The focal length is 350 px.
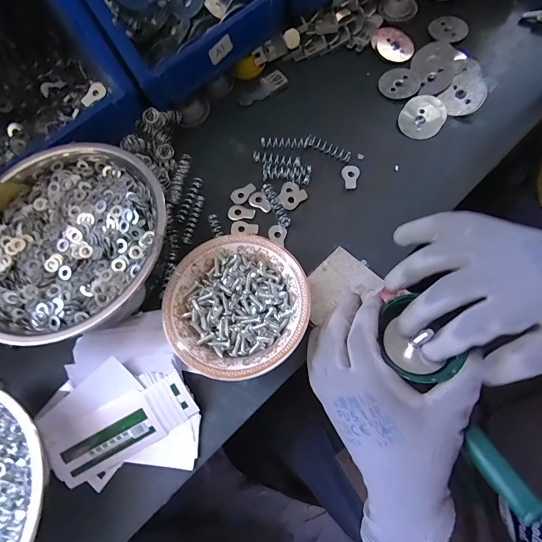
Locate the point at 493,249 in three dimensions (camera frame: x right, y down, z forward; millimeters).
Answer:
(144, -14, 224)

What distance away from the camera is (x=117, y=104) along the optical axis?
348mm

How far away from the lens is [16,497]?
261 millimetres

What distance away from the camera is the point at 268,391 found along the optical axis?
303 mm

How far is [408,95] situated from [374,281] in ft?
0.762

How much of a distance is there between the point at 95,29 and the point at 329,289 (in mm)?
321

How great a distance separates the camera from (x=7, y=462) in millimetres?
273

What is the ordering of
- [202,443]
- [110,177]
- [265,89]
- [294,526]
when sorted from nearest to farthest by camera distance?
[202,443] < [110,177] < [265,89] < [294,526]

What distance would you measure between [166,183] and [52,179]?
106 mm

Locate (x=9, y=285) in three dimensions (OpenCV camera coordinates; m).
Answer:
(-0.227, 0.013, 0.300)

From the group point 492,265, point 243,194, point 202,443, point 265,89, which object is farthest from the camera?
point 265,89

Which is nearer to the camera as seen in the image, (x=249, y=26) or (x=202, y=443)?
(x=202, y=443)

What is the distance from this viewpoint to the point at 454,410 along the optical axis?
0.766ft

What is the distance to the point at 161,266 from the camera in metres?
0.341

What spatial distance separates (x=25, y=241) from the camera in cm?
31.2

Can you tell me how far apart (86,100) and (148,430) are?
1.121 ft

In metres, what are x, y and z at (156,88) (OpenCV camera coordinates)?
(-0.119, -0.190, 0.360)

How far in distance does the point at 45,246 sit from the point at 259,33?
330 millimetres

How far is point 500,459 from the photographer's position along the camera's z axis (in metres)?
0.225

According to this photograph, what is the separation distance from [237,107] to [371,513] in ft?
1.401

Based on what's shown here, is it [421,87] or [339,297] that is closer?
[339,297]

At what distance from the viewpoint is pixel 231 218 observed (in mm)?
367
